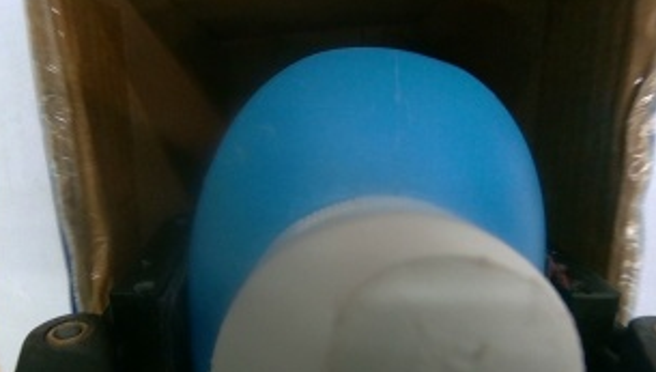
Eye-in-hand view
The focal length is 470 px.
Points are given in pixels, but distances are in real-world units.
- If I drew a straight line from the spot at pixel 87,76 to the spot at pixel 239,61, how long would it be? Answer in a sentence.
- Taking depth into account, the spot at pixel 87,76 and the spot at pixel 239,61 are 15.9 centimetres apart.
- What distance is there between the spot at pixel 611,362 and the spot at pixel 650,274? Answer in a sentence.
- The distance of the spot at pixel 611,362 from the spot at pixel 650,274 is about 24.2 centimetres.
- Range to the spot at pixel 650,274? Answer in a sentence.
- The depth of the spot at pixel 650,274 is 27.1 centimetres.
